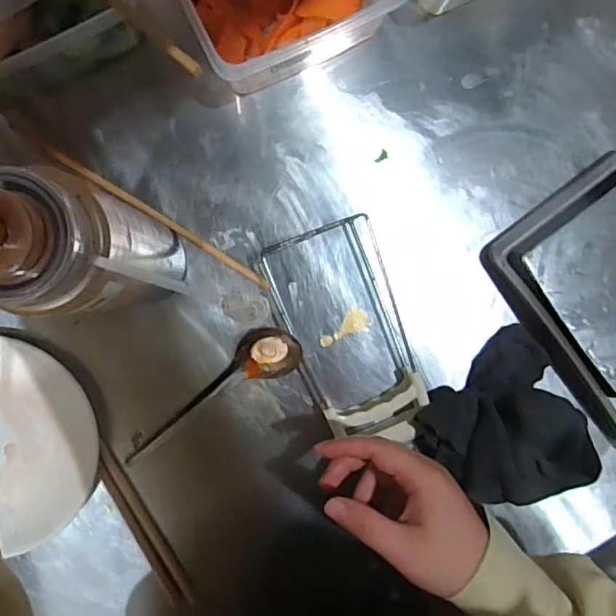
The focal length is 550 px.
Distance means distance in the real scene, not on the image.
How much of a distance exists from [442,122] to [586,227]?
14.2cm

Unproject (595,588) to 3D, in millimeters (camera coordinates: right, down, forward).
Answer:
(185, 180, 352)

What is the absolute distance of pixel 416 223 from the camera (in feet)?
1.510

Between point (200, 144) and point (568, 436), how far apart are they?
0.377m

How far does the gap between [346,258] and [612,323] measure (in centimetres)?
21.1

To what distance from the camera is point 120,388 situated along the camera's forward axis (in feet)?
1.495

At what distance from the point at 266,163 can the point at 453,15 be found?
7.83 inches

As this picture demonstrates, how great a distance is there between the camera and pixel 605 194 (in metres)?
0.418

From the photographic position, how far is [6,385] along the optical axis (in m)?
0.429

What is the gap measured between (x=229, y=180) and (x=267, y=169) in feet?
0.107

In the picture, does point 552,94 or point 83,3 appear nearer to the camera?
point 83,3

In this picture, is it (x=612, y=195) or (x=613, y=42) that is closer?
(x=612, y=195)

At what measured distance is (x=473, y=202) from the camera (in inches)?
18.04

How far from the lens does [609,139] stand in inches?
18.22

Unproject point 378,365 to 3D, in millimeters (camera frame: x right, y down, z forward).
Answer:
(59, 48, 455)

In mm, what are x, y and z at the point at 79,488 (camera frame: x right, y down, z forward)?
(-181, 143, 434)

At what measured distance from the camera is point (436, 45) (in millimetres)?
457

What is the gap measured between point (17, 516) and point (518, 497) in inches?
15.38

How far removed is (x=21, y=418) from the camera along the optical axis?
43.3cm

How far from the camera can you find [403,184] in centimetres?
45.5
